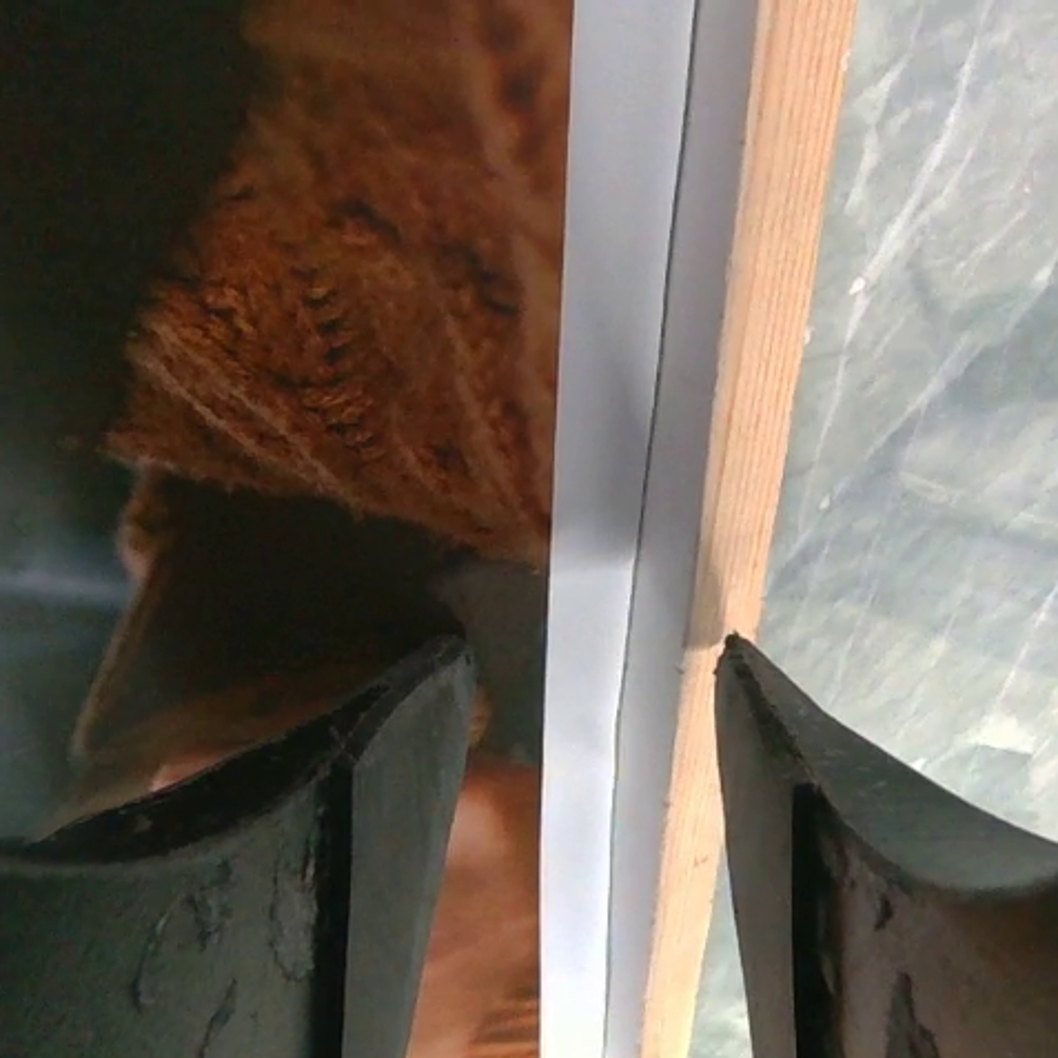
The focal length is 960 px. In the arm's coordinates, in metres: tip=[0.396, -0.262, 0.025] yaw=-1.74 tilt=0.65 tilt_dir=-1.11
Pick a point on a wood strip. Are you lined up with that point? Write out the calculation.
Wood strip: pixel (759, 453)
Spot straight below the gripper: (552, 617)
Offset right in the image ~ 0.031 m
Offset up in the image ~ 0.027 m
Image right, in the arm's axes = (cos(yaw), sin(yaw)) = (cos(-1.74), sin(-1.74)) = (-0.168, -0.986)
Image up, in the arm's axes = (-sin(yaw), cos(yaw)) = (0.986, -0.168)
Move = offset right * image right + offset up * image up = 0.031 * (-0.168, -0.986) + 0.027 * (0.986, -0.168) = (0.021, -0.035) m
Target = tip + move = (0.396, -0.262) + (0.021, -0.035) = (0.417, -0.297) m
Distance to move = sqrt(0.021**2 + (-0.035)**2) = 0.041 m
Lined up (within 0.02 m)? 0.041 >= 0.02, so no
